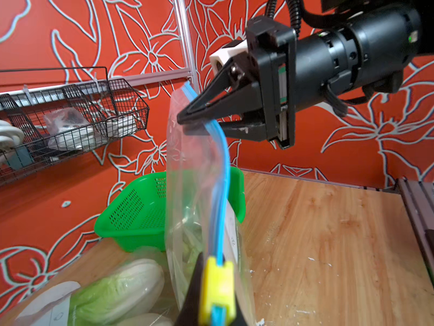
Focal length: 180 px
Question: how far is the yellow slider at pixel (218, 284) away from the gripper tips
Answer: about 1.0 inches

